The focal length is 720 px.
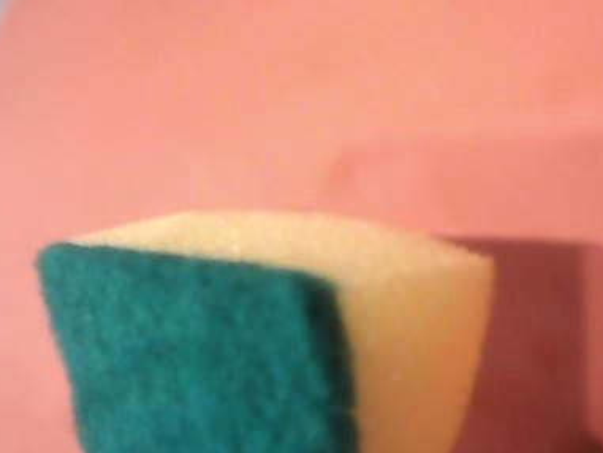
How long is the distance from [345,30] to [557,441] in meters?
0.15

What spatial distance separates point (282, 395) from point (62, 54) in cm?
32.7

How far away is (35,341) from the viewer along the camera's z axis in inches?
11.36

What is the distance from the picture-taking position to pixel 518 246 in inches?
6.71

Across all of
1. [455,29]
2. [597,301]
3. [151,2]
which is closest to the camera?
[597,301]

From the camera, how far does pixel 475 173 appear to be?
0.615 ft

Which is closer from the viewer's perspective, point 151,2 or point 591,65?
point 591,65

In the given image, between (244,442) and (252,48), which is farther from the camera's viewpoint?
(252,48)

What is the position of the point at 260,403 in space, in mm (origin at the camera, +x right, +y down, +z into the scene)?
(-5, 22, 90)

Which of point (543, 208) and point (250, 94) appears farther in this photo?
point (250, 94)

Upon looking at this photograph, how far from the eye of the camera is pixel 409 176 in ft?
0.66

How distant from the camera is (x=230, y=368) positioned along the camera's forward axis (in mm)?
94

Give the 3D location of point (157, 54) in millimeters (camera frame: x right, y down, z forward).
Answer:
(-60, -72, 317)

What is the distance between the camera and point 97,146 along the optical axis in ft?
1.05

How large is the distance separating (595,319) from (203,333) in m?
0.09

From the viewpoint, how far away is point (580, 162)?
169 mm

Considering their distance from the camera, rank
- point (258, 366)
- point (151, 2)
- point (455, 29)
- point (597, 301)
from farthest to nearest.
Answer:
1. point (151, 2)
2. point (455, 29)
3. point (597, 301)
4. point (258, 366)

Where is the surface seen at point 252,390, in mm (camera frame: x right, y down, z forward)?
(-6, 21, 91)

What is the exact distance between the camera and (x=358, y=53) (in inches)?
9.31

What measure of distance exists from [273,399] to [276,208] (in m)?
0.15

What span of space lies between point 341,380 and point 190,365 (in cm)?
2.5

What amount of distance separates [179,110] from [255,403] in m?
0.21

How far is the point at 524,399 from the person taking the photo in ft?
0.50
